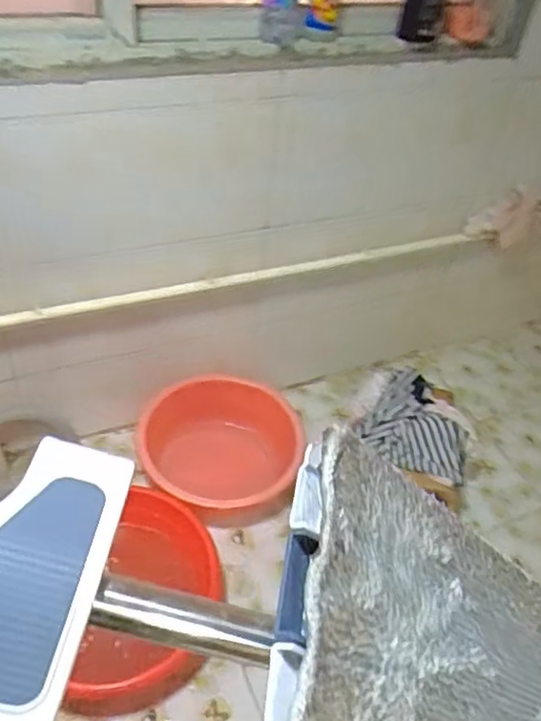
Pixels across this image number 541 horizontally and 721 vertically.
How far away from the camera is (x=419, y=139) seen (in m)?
1.497

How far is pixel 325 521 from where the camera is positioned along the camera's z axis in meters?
0.207

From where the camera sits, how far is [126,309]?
1.410m

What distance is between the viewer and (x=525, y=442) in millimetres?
1827

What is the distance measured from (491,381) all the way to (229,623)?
1.823 m

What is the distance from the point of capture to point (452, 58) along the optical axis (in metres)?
1.385

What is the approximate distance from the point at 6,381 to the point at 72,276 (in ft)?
1.016

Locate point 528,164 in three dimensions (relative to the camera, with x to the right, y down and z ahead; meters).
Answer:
(0.665, -0.507, 1.615)

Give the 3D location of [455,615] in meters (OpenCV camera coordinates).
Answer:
(0.076, 0.105, 0.259)

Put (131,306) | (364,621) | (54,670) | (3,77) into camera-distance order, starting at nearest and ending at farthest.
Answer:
(364,621)
(54,670)
(3,77)
(131,306)

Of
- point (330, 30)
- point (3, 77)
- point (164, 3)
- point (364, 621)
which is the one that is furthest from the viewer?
point (330, 30)

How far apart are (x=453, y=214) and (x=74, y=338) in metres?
1.008

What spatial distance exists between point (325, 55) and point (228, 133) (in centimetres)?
25.4

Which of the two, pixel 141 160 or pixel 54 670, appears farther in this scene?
pixel 141 160

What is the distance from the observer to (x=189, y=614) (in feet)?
1.010

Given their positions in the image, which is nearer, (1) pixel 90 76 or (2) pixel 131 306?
(1) pixel 90 76

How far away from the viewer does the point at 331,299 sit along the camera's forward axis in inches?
69.67

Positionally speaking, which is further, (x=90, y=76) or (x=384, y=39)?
(x=384, y=39)

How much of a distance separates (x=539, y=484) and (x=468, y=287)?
61.3 centimetres

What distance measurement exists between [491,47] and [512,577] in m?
1.404

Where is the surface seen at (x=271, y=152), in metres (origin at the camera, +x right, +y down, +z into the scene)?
(0.002, -0.456, 1.362)

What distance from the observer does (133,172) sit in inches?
49.49

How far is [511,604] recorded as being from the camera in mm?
307
